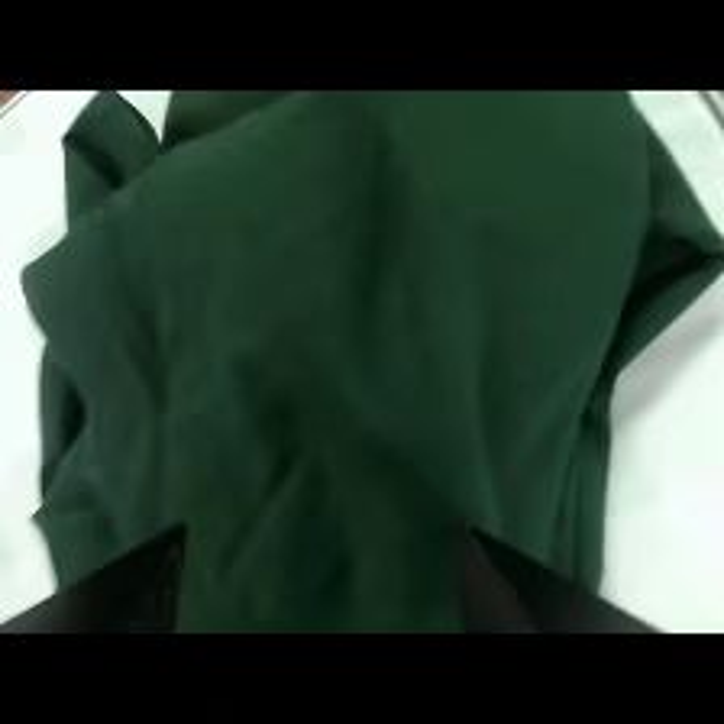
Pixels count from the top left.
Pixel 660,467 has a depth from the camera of 0.225 m.
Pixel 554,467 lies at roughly 0.220 m from the camera.
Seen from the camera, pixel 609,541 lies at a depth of 0.231 m.
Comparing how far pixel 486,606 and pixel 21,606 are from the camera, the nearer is pixel 486,606.
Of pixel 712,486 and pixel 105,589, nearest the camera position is pixel 105,589.
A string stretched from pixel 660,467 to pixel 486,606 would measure 0.090 m.
